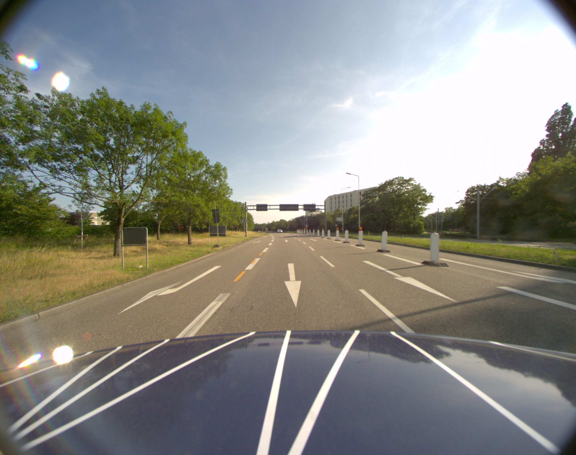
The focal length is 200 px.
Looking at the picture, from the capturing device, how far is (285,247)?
58.5ft

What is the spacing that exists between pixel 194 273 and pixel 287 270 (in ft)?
12.7

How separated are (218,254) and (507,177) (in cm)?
4929

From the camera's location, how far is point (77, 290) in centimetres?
555

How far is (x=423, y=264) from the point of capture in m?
8.12

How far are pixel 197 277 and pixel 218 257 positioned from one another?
5301 millimetres

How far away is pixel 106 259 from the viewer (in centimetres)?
1193

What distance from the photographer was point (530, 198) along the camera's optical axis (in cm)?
3186

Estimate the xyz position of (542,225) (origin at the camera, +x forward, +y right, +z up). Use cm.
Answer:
(2377, 2974, 48)

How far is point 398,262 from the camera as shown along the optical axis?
8.86 meters

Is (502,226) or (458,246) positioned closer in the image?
(458,246)

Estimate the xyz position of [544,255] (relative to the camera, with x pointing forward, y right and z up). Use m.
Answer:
(8.43, 10.63, -1.06)

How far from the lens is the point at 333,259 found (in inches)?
404

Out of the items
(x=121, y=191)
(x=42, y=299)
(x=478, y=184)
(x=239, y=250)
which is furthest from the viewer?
(x=478, y=184)

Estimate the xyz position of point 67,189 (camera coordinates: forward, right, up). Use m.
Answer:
(11.19, -12.30, 2.23)

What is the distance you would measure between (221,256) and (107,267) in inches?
219

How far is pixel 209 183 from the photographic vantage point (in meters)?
21.4

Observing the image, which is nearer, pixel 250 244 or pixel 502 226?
pixel 250 244

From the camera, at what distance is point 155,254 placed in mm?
14990

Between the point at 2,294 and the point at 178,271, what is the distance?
4447 mm

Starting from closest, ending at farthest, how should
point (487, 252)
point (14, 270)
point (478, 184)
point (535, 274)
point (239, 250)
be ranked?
point (535, 274)
point (14, 270)
point (487, 252)
point (239, 250)
point (478, 184)

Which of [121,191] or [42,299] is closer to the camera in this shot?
[42,299]

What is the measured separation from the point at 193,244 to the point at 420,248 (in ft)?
68.3
